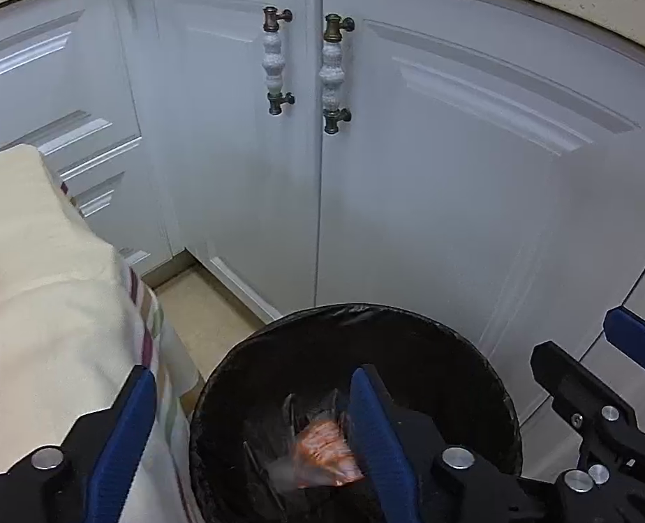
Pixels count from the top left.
Input: camera to the tablecloth at (x=58, y=307) distance pls
Roughly is fine. Write numbers in words.
Output: Eighteen centimetres.
Input: Looking at this photo, what's the depth of the trash bin at (x=498, y=397)? Roughly is fine. Write numbers in words.
Output: Thirty-four centimetres.
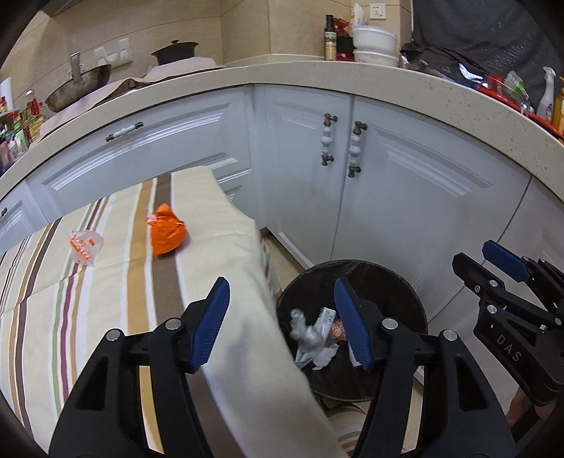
Input: camera to the striped tablecloth at (x=105, y=299) distance pls
Roughly is fine. Write numbers in words.
Output: Sixteen centimetres.
Input: Looking at this photo, what's the depth of pixel (x=380, y=278)? Roughly is fine. Write numbers in words.
Output: Forty centimetres.
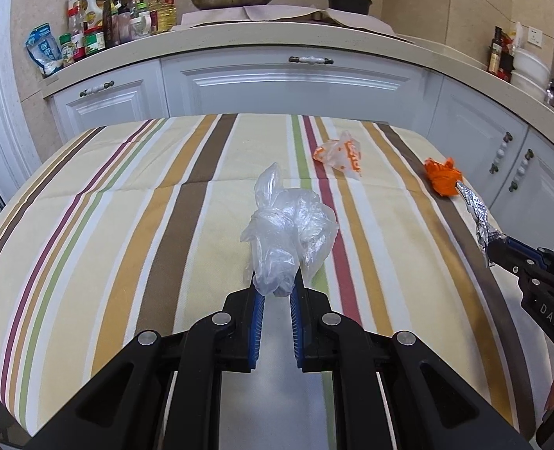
Input: camera to the striped tablecloth at (x=120, y=234) distance pls
Roughly is fine. Write numbers in words.
Output: Twenty centimetres.
Input: Looking at this photo, what's the depth of the foil at (x=477, y=211)? Roughly is fine. Write numbers in words.
Output: Sixteen centimetres.
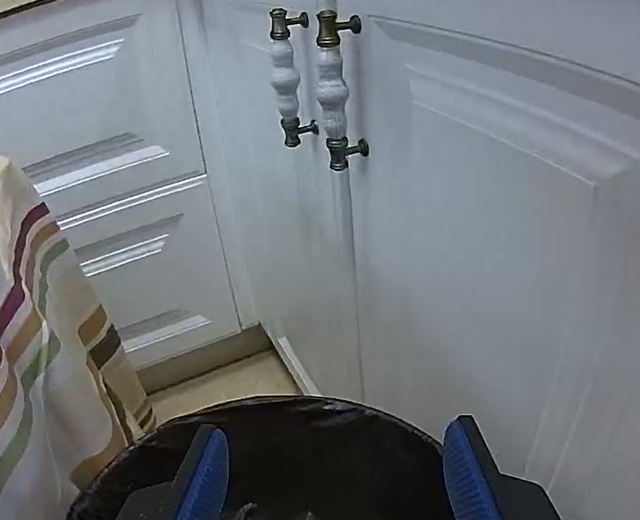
Input: camera to pixel (x=501, y=130) distance pls
Roughly is fine. Write numbers in words.
Output: Twenty-six centimetres.
Input: Looking at this photo, what's the depth of pixel (x=403, y=502)? Roughly is fine. Write numbers in words.
Output: Thirty-five centimetres.
